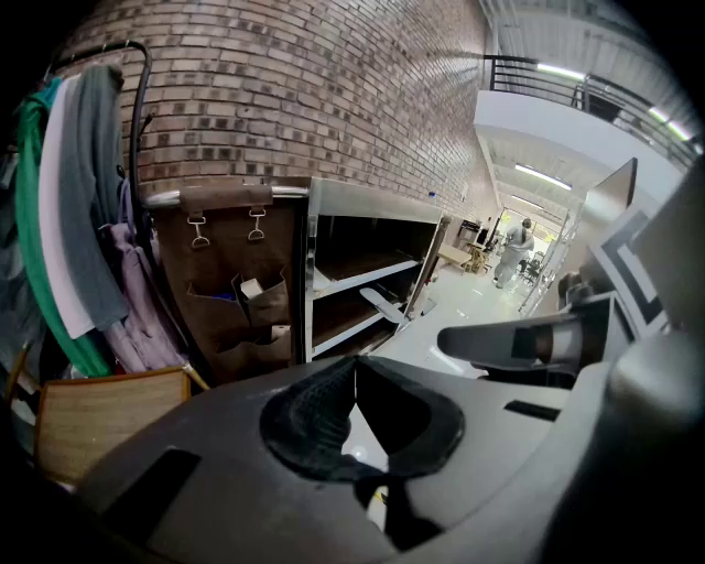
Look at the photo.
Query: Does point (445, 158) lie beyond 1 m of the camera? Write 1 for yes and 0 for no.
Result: 1
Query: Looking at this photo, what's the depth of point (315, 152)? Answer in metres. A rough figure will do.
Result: Close to 0.73 m.
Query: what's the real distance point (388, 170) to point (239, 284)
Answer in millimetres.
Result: Straight line: 1258 mm.
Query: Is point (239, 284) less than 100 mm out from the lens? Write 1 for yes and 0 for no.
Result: 0
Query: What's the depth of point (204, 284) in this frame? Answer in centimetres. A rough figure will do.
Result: It's 28 cm away.
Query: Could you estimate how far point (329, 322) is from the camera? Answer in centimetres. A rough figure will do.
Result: Maybe 81 cm.
